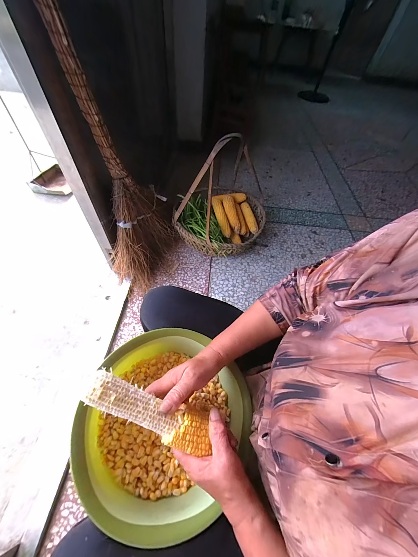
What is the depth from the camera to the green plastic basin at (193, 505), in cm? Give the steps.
Opposite edges: (160, 329), (160, 548)
Actual size parallel to the image plane: about 36.1 cm
Size in pixels = 548 - 329 = 219 px
Focal length: about 210 px
Depth = focal length * actual size / size in pixels = 210 * 36.1 / 219 = 34.6 cm
